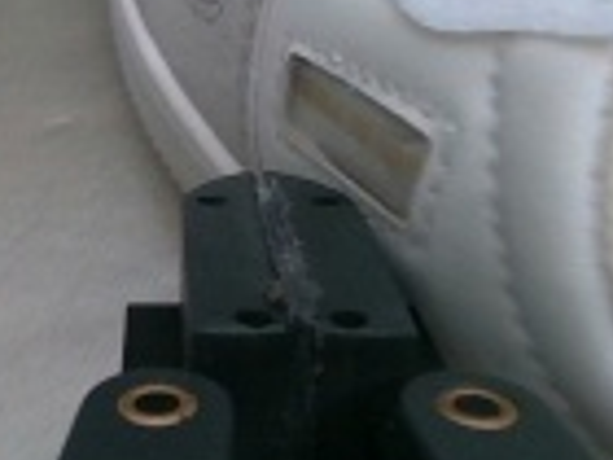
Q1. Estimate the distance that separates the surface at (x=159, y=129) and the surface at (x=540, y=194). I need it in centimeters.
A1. 6.3 cm

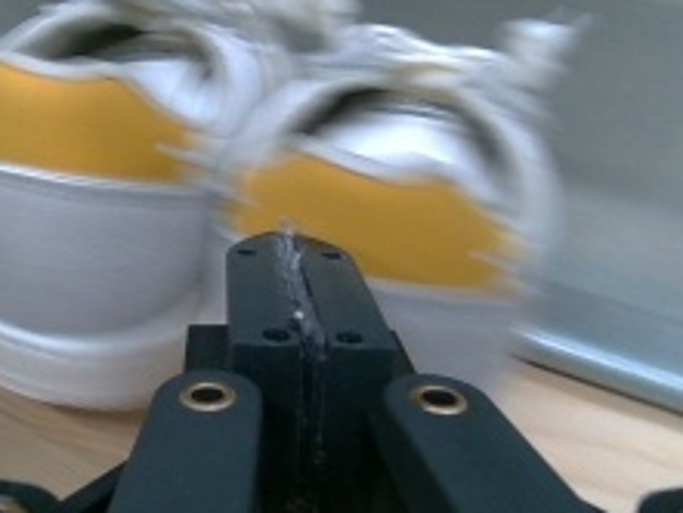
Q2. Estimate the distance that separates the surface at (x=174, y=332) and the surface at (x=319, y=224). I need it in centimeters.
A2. 4.2 cm

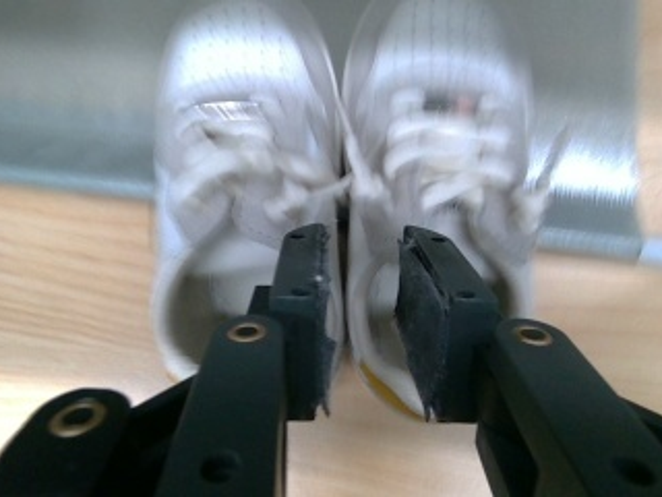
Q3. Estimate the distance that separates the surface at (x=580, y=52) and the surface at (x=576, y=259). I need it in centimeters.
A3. 10.1 cm

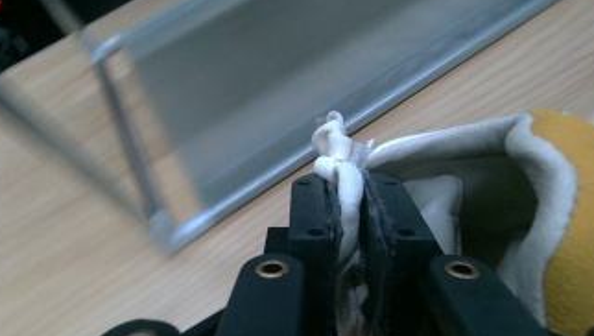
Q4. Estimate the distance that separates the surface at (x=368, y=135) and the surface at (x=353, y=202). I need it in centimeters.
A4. 15.0 cm

